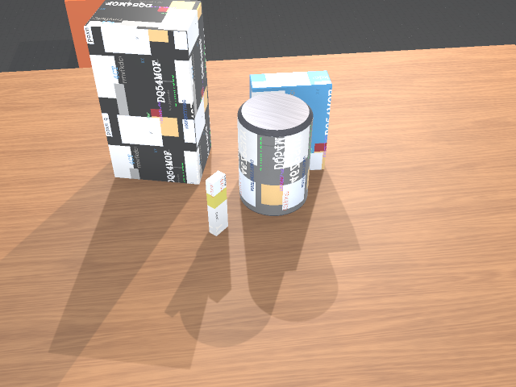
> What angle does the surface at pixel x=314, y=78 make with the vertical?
About 90 deg
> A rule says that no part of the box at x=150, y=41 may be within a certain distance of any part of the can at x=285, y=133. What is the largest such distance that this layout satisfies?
About 0.047 m
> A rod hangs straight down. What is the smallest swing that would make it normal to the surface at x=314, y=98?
About 90 deg
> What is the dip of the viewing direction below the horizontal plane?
About 41 deg
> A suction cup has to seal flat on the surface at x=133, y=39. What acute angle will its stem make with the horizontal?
About 0 deg
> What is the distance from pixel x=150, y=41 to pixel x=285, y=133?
About 0.152 m
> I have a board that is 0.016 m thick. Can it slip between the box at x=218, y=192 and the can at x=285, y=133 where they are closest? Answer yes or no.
Yes
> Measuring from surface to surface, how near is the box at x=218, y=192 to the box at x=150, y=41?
About 0.067 m
